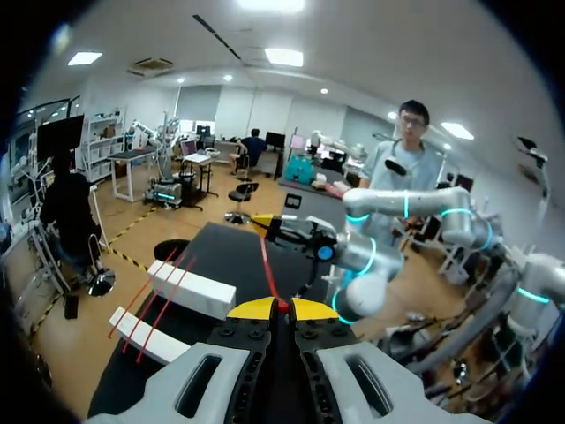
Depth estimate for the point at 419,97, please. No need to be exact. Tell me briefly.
Roughly 2.2 metres.
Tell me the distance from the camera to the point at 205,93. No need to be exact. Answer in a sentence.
That's 4.3 metres.
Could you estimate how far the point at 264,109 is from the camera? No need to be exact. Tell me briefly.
Approximately 4.4 metres.
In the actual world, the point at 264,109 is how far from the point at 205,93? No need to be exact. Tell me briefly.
Around 2.0 metres.
